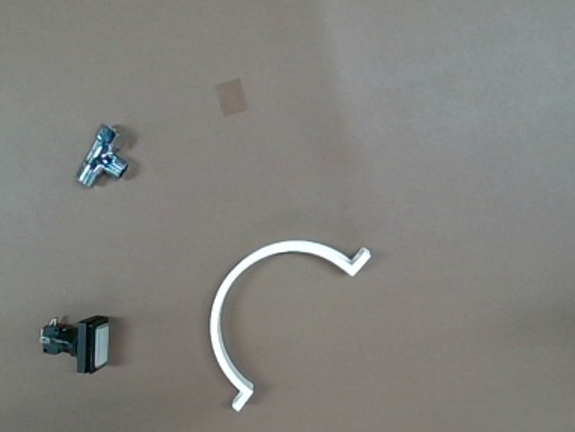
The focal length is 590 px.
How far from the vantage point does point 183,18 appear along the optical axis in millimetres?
555

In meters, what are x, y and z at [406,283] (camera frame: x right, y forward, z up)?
(0.115, 0.566, -0.066)

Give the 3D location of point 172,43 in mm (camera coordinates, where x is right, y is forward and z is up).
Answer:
(-106, 555, 158)

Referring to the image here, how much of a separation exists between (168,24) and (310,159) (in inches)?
7.06

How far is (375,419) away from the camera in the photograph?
0.570m

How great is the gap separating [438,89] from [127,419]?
0.440m

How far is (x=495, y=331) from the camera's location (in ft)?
1.865

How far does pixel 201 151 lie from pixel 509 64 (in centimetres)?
29.6

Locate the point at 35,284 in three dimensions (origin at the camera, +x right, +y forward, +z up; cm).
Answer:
(-24.8, 56.3, -6.7)

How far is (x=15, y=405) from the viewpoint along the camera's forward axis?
0.567 metres

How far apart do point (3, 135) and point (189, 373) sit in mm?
290

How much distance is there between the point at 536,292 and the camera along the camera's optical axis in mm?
567

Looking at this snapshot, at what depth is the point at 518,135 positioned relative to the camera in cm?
56.1

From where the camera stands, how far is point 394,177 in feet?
1.844

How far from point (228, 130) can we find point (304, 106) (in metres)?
0.074

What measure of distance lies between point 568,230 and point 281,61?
1.034 ft

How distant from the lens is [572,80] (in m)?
0.560

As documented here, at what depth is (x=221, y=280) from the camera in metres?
0.564
